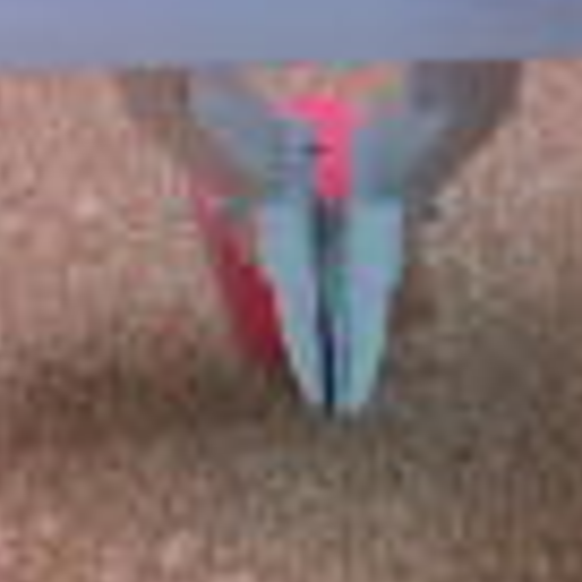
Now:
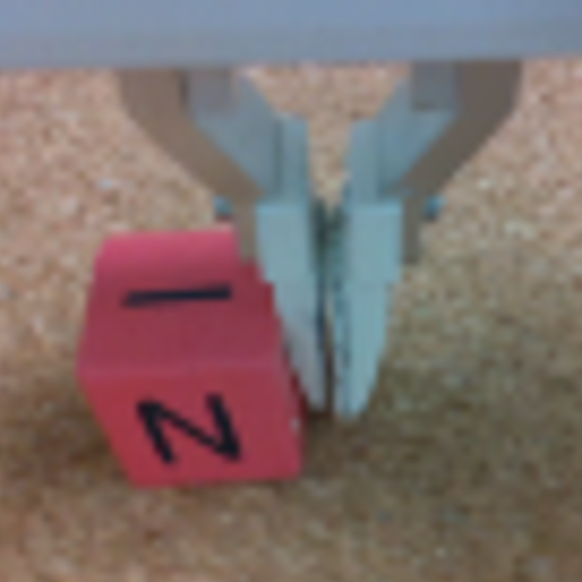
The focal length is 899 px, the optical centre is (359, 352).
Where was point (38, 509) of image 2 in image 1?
out of view
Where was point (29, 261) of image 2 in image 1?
out of view
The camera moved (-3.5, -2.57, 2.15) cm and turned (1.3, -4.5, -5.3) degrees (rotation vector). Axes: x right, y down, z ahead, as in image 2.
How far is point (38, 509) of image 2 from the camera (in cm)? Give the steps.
Same point in image 1: out of view, so can't triangulate
Depth by eye: about 17.6 cm
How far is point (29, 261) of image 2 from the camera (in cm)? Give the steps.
Same point in image 1: out of view, so can't triangulate
Depth by eye: about 21.7 cm
